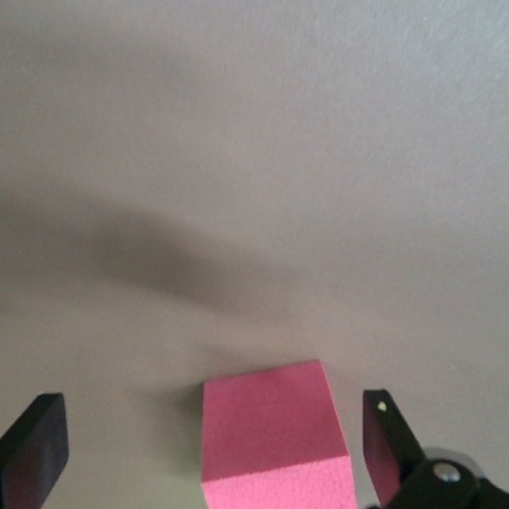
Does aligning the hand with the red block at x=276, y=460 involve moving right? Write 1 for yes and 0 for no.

1

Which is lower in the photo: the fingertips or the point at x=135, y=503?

the point at x=135, y=503

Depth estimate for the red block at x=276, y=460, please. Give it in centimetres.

approximately 19.3cm

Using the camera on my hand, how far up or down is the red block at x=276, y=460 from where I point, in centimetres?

3.8cm down

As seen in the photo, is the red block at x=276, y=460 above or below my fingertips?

below

